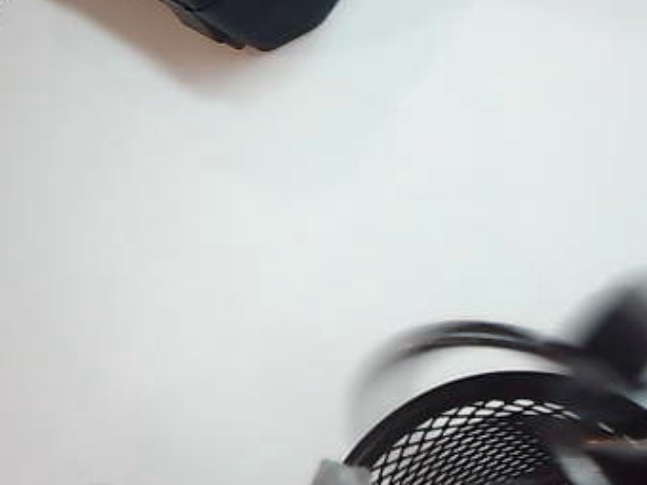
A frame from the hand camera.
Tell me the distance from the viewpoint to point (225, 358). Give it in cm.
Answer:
Its depth is about 37.1 cm.
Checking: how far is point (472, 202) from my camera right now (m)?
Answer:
Somewhere near 0.324 m.
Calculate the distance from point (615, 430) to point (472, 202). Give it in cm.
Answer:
Estimated: 17.6 cm.
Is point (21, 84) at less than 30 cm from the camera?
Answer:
no
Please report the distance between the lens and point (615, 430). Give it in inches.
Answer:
Estimated at 6.1 in.
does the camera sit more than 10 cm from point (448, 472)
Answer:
yes
